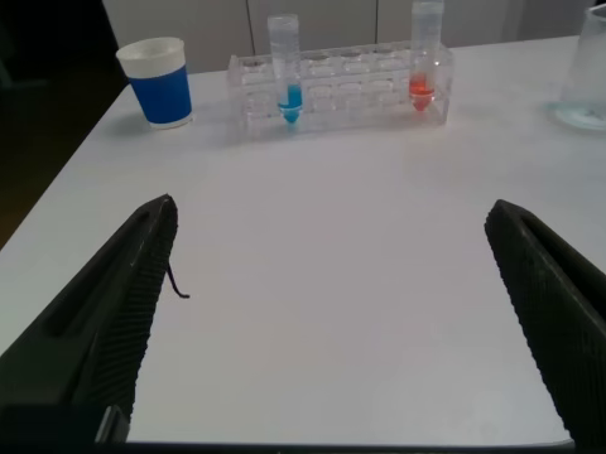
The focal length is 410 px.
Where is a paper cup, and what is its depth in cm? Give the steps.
Pixel: (155, 88)
Edge pixels: (148, 40), (159, 127)
Span in the image = √((159 − 148)² + (127 − 40)²) = 88 px
Real span ≈ 10.5 cm
Distance from the camera = focal length × real span ÷ span in the image = 410 × 10.5 ÷ 88 = 48.9 cm
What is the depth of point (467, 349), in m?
0.245
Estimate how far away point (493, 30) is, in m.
1.046
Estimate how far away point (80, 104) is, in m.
2.562
